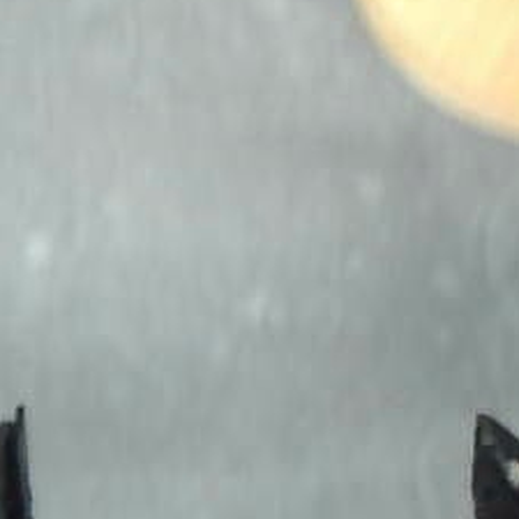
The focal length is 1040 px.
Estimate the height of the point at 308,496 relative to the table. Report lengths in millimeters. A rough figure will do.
0 millimeters
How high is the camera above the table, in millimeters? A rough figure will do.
329 millimeters
